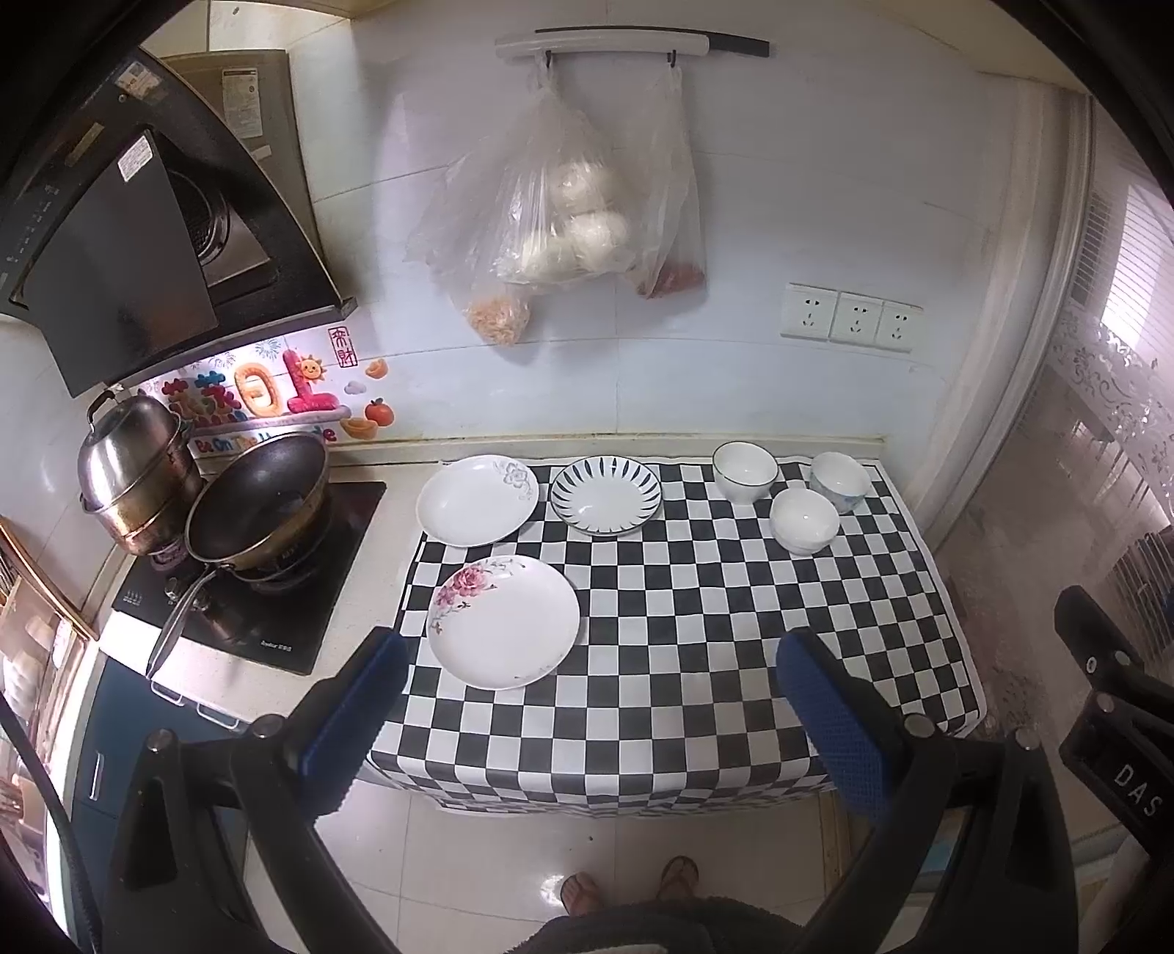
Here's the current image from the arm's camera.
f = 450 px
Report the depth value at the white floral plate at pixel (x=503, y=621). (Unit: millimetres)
About 581 mm.

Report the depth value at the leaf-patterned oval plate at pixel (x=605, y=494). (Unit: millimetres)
About 752 mm.

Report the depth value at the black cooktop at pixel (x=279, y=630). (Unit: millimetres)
About 566 mm.

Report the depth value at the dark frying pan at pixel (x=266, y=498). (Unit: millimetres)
About 703 mm.

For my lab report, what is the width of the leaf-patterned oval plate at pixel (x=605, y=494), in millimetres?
About 183 mm.

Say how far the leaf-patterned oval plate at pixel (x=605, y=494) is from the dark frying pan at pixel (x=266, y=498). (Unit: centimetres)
About 65.4 cm.

